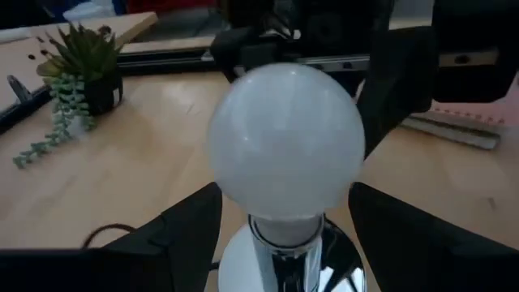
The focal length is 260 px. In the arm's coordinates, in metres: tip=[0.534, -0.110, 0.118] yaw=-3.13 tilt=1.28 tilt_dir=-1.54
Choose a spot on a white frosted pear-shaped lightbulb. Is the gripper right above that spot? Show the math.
White frosted pear-shaped lightbulb: at (285, 139)
Spot straight below the gripper: below the image
Offset right in the image ≈ 0.000 m
Offset up in the image ≈ -0.016 m, after correcting for the viewing angle (in raw pixels, the point is above the landing spot)
Image right, in the arm's axes = (cos(yaw), sin(yaw)) = (cos(-3.13), sin(-3.13)) = (-1.000, -0.012)
Image up, in the arm's axes = (-sin(yaw), cos(yaw)) = (0.012, -1.000)
Move = offset right · image right + offset up · image up = 0.000 · (-1.000, -0.012) + (-0.016) · (0.012, -1.000) = (0.000, 0.016) m
Target = tip + move = (0.534, -0.110) + (0.000, 0.016) = (0.534, -0.094) m
Length of the move = √(0.000² + 0.016²) = 0.016 m
Lined up (within 0.02 m)? 0.016 < 0.02, so yes
